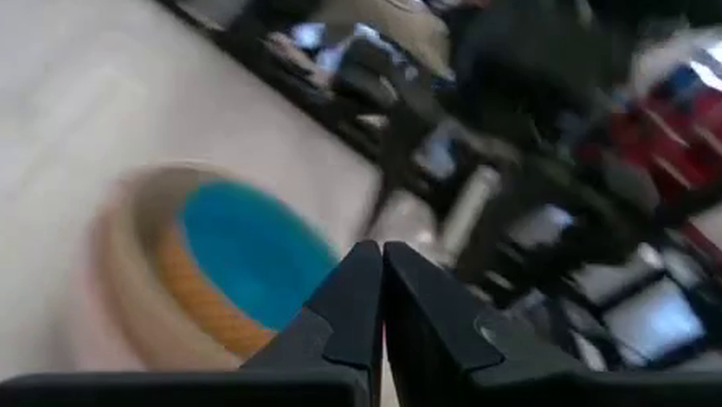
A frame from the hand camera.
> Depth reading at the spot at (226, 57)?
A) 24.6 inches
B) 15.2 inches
A) 24.6 inches
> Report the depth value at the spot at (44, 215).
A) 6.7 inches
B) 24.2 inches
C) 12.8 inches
C) 12.8 inches
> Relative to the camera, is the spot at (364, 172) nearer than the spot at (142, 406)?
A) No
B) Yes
A) No
